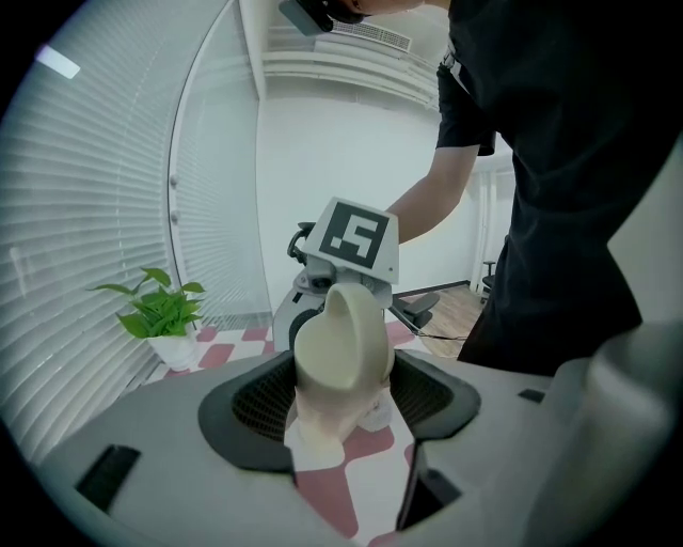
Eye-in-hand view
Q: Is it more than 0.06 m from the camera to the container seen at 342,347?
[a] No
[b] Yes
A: [b]
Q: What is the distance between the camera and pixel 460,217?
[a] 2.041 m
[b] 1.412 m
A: [a]
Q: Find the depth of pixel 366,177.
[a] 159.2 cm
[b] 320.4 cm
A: [a]
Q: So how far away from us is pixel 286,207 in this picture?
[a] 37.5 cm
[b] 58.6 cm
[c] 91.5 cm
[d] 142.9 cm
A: [d]
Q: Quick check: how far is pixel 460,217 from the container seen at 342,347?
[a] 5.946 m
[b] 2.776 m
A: [b]
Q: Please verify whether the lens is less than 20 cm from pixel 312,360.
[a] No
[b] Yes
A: [b]
